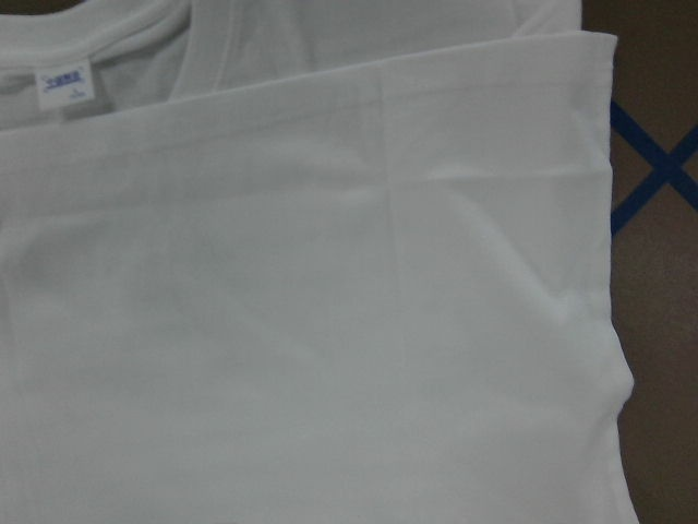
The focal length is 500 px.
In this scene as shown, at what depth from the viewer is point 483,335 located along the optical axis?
28.6 centimetres

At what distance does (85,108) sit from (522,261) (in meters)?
0.257

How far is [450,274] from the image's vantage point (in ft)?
0.926

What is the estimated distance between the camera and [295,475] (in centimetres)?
30.1

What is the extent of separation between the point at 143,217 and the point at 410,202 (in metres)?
0.153

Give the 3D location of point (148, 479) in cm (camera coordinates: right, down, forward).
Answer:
(-12.3, 13.4, 30.8)

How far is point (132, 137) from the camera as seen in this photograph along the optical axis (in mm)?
281

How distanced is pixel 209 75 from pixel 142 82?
0.038m

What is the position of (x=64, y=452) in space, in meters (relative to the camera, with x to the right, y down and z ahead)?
(-0.177, 0.119, 0.311)

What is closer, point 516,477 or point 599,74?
point 599,74

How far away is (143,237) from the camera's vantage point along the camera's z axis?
0.293 metres

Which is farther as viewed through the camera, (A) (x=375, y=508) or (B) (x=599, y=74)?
(A) (x=375, y=508)

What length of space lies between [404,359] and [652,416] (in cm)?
14.8

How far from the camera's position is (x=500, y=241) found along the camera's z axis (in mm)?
278

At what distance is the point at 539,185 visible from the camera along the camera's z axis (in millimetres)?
274

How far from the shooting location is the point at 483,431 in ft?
0.952

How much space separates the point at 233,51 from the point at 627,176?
0.728ft

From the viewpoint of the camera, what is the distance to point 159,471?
0.307 metres

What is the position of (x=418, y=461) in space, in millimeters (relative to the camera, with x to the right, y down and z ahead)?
(40, 118, 297)

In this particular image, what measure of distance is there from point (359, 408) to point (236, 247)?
0.387 ft
